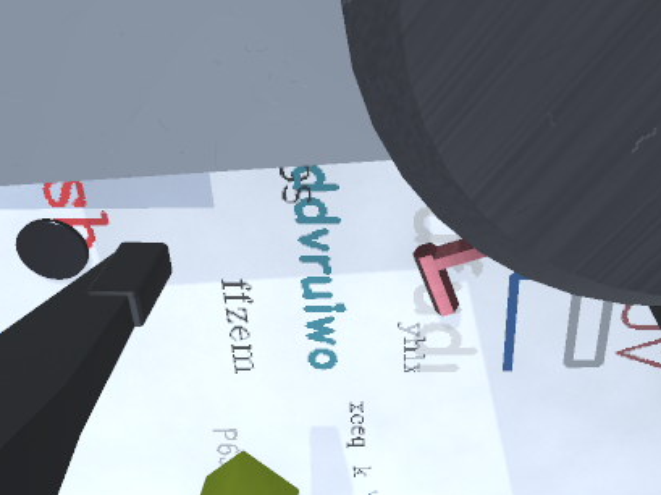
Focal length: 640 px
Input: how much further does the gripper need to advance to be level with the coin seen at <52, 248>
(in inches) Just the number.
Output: 2.7
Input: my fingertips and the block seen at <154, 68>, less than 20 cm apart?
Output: yes
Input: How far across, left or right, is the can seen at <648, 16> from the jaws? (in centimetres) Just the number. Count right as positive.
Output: 1.6
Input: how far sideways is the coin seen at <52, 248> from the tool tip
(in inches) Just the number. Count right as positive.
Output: -4.4
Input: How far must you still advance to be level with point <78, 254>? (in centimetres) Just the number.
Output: 6.8
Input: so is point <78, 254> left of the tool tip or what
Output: yes
